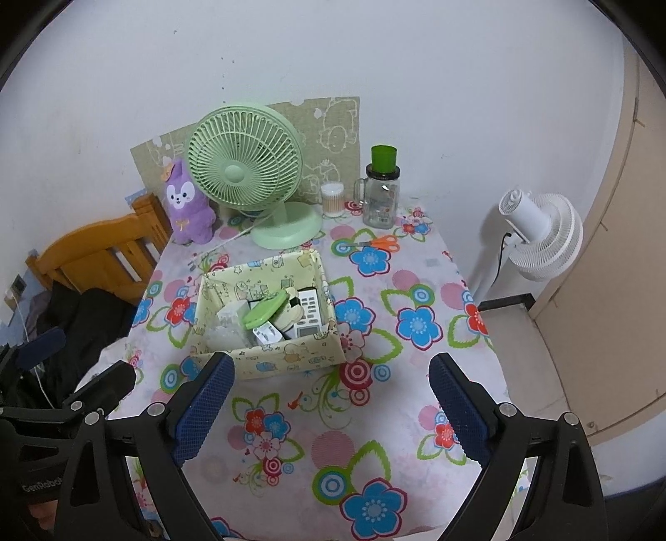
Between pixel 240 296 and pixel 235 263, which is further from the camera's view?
pixel 235 263

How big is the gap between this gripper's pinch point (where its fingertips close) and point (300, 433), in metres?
0.248

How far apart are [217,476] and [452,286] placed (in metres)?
0.512

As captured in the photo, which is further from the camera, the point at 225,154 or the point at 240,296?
the point at 240,296

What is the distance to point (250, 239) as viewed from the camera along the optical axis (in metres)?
0.586

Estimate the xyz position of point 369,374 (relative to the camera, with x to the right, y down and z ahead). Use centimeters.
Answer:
(5.6, 13.3, 35.9)

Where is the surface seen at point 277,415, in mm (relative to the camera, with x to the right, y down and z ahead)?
(-76, 187, 325)

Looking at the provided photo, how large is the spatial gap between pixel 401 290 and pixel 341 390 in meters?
0.212

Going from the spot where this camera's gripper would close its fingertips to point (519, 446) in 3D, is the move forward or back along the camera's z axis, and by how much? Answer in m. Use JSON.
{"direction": "back", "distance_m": 0.080}

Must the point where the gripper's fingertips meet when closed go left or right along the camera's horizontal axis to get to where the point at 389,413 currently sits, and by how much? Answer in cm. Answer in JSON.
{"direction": "right", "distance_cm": 8.0}

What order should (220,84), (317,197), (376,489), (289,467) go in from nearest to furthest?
1. (376,489)
2. (289,467)
3. (220,84)
4. (317,197)

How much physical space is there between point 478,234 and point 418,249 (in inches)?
17.48

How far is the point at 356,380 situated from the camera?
0.355 meters

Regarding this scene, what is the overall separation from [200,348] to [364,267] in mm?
333

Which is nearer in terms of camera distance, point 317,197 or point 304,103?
point 304,103

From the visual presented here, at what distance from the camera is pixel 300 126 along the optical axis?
0.505 meters

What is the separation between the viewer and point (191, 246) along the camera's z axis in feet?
1.944

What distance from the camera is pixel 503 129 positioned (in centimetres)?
49.9

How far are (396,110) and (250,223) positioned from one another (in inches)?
18.31

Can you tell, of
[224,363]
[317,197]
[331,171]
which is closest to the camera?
[224,363]

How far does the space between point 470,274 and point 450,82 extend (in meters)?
0.749

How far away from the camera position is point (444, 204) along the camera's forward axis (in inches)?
27.45

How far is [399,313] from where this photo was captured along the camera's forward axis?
42.4 centimetres

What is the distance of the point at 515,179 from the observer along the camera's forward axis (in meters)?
0.622

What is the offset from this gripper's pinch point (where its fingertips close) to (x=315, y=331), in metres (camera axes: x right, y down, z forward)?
(-0.025, 0.034, 0.253)

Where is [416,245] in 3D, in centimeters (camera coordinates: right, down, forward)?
(18.4, -8.6, 53.2)

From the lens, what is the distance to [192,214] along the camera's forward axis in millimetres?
538
